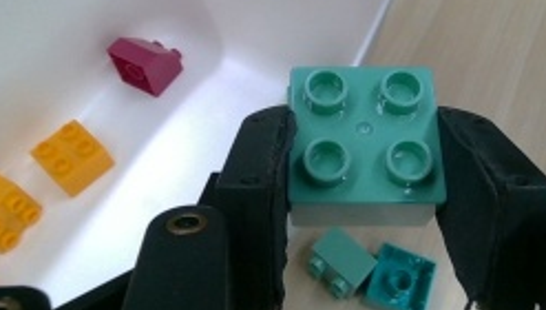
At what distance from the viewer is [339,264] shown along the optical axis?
25.4 centimetres

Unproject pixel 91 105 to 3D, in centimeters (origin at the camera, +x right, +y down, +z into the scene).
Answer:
(-11.8, -3.3, 32.8)

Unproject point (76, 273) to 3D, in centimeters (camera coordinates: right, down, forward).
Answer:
(-10.7, 6.4, 28.0)

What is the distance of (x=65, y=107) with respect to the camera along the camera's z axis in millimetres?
316

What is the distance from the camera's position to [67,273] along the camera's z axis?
28.0cm

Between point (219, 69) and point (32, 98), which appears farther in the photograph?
point (219, 69)

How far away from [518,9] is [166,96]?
0.296 metres

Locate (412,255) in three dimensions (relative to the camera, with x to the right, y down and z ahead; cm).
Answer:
(7.8, 5.6, 26.6)

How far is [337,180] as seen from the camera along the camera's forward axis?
0.284 ft

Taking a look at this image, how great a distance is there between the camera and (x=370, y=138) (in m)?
0.091

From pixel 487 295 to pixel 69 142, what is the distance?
273 millimetres

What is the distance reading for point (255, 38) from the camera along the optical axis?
325 millimetres

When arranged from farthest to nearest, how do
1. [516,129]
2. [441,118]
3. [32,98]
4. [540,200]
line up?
1. [516,129]
2. [32,98]
3. [441,118]
4. [540,200]

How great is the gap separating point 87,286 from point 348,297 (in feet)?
0.471

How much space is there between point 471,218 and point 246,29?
27.3cm

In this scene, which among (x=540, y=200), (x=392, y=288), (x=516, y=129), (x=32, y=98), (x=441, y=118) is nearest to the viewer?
(x=540, y=200)

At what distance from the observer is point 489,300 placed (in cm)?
6.8

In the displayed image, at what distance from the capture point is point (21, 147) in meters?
0.299

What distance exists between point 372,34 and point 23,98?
21.2 cm

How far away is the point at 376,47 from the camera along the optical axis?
36.1 centimetres

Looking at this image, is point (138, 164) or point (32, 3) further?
point (138, 164)

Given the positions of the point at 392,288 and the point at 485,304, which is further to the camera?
the point at 392,288

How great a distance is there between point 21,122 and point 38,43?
0.158 feet
